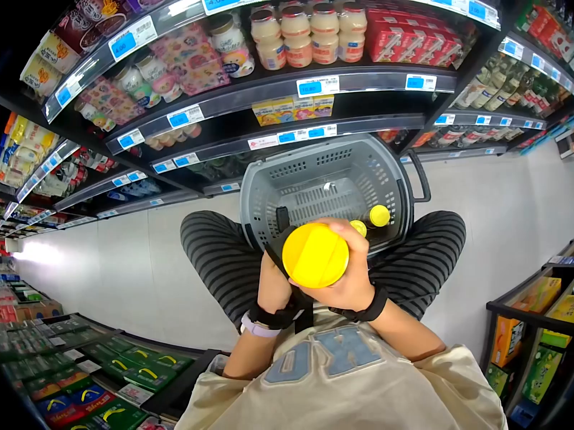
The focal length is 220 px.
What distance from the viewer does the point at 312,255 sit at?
0.214m

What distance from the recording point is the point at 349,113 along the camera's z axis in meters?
0.511

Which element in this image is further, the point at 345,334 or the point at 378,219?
the point at 378,219

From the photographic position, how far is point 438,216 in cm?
47.7

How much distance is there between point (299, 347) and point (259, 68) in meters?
0.477

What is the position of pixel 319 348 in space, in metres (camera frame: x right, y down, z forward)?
(0.042, 0.179, 0.253)

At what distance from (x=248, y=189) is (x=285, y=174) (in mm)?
158

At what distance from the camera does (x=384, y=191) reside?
2.269ft

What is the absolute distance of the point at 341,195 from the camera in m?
0.923

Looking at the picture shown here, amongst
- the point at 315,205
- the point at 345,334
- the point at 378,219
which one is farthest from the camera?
the point at 315,205

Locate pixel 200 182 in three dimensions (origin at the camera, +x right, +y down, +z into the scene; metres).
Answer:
(-0.423, -0.154, 1.012)

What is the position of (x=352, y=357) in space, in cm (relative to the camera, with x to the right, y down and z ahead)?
(7.9, 17.8, 22.2)

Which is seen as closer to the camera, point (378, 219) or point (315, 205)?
point (378, 219)

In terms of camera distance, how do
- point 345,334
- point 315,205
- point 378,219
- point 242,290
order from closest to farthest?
point 345,334, point 242,290, point 378,219, point 315,205

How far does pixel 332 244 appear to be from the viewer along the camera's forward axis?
21.4 centimetres

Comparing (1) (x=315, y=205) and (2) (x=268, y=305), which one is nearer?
(2) (x=268, y=305)

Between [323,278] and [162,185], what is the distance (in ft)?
3.165

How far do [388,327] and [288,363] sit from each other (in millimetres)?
146

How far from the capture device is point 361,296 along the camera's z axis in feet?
0.809

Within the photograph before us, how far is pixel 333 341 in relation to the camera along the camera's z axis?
261mm

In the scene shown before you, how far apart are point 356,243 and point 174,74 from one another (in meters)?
0.406

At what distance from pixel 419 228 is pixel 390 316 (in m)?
0.336

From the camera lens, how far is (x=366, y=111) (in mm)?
509
